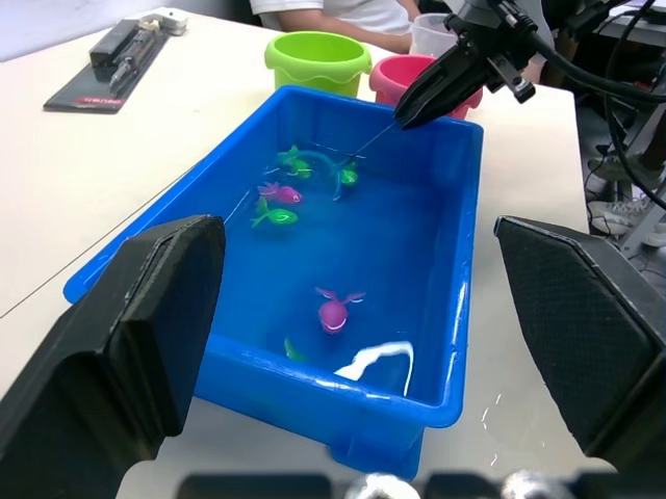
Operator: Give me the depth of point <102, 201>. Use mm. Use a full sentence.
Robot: The depth of point <102, 201> is 349 mm.
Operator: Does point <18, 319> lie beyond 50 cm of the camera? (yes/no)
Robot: No.
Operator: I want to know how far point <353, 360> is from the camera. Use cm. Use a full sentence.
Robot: The estimated depth of point <353, 360> from the camera is 23.2 cm.
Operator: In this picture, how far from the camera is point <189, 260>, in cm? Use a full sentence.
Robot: Point <189, 260> appears at a camera distance of 7.2 cm.
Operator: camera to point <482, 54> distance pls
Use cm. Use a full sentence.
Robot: Along the camera's viewing axis, point <482, 54> is 25.7 cm out.
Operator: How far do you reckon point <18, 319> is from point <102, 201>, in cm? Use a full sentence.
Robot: Going straight from point <18, 319> to point <102, 201> covers 12.9 cm.
